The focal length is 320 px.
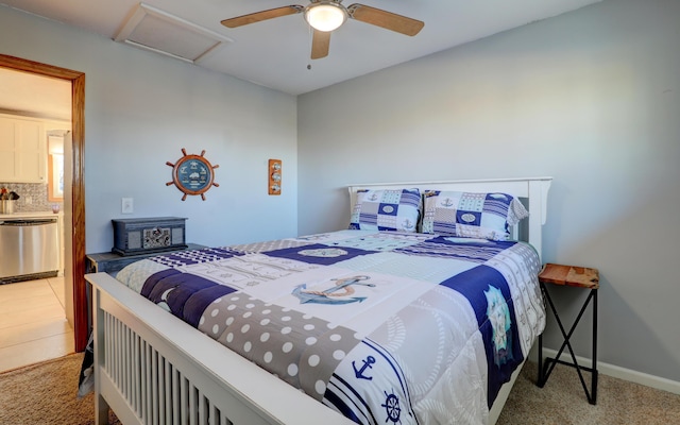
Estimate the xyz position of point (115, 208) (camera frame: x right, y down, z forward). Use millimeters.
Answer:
(-1709, -28, 2439)

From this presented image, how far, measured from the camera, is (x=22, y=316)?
2.94m

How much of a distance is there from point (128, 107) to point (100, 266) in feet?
4.02

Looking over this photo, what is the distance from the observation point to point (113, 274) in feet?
7.18

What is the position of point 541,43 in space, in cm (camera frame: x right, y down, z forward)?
(137, -115, 219)

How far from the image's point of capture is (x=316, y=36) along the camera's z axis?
187 centimetres

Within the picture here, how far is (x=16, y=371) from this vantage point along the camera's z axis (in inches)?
78.7

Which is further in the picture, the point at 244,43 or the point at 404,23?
the point at 244,43

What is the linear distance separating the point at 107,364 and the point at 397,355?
1.44m

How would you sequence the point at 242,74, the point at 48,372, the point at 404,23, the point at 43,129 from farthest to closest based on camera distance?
the point at 43,129 → the point at 242,74 → the point at 48,372 → the point at 404,23

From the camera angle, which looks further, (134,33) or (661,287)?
(134,33)

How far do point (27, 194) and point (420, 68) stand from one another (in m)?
5.46

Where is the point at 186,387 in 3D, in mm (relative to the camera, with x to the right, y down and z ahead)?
(-432, 491, 902)

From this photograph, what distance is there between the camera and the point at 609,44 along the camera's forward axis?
1.96 meters

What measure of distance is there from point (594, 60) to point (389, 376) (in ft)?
7.87

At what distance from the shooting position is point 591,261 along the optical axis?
2.04 m

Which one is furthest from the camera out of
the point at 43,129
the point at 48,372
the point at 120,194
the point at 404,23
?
the point at 43,129

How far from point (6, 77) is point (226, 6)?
264 cm

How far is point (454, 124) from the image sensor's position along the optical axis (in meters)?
2.59

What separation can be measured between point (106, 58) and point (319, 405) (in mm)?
2865

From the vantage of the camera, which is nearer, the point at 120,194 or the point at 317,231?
the point at 120,194

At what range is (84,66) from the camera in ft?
7.47

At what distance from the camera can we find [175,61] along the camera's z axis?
2734mm
